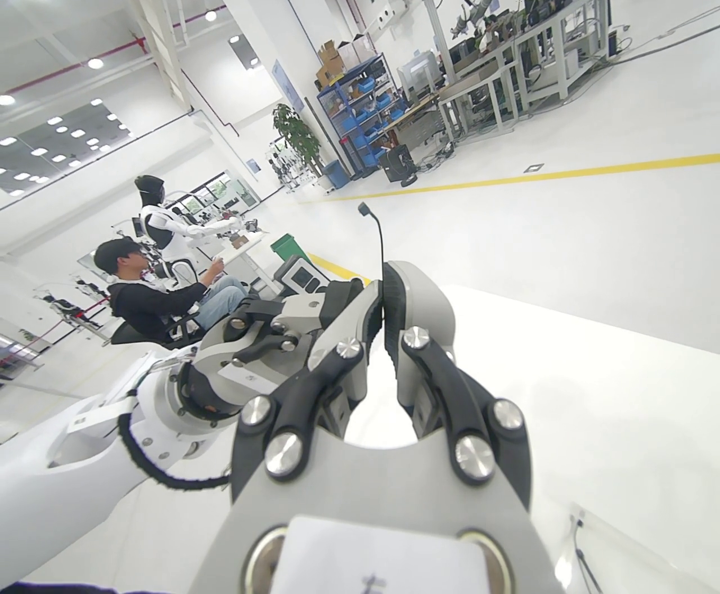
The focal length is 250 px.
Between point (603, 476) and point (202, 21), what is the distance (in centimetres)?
768.6

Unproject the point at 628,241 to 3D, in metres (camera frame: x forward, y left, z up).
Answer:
(1.196, -1.178, 0.173)

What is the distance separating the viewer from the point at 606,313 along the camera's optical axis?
39.90 inches

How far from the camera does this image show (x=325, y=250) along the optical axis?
9.962 ft

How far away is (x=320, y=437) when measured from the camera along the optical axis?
0.063 metres

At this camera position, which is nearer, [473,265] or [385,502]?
[385,502]

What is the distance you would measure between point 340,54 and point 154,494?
547.2 centimetres

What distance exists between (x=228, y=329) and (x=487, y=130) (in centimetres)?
407.7

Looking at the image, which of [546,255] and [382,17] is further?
[382,17]

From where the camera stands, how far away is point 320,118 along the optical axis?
4426 mm

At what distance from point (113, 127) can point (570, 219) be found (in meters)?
7.270

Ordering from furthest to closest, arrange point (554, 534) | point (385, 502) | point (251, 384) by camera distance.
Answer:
point (554, 534) > point (251, 384) > point (385, 502)

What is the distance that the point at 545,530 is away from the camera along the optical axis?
0.233m

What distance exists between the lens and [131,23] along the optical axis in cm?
424.1

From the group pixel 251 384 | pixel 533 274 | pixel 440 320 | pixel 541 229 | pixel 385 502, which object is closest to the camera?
pixel 385 502

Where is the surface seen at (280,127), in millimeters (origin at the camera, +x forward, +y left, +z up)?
(4711, 1897, 2836)

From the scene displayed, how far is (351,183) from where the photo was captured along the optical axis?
16.821 ft

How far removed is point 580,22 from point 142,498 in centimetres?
589.4

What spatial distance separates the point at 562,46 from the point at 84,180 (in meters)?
7.451

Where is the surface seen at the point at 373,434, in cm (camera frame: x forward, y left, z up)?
(37.9, 1.3, -23.8)

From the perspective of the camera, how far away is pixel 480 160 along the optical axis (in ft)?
9.287

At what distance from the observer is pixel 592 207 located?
148.2cm

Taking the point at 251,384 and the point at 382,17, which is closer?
the point at 251,384
